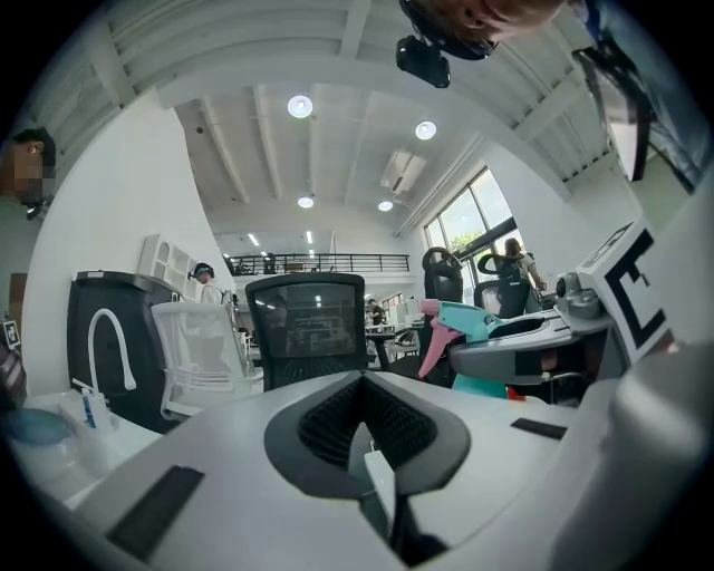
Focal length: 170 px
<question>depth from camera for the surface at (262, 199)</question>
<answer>5.16 metres.</answer>
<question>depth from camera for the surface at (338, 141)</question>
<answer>3.63 metres.</answer>
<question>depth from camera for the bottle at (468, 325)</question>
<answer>0.14 metres.</answer>
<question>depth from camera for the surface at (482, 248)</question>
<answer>3.69 metres.</answer>
